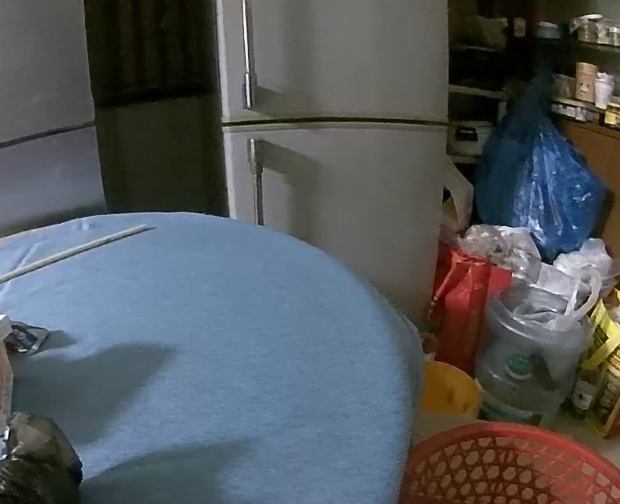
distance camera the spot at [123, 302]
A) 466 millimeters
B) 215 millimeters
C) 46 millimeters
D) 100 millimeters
A
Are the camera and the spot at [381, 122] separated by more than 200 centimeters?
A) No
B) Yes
A
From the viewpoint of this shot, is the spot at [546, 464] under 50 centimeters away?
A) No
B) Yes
B
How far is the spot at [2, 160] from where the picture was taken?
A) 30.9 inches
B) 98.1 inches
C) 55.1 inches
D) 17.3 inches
A
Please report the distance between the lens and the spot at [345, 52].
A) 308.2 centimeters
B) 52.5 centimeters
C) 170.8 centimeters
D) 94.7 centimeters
D
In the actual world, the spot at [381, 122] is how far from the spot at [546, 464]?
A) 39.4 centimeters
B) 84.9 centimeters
B
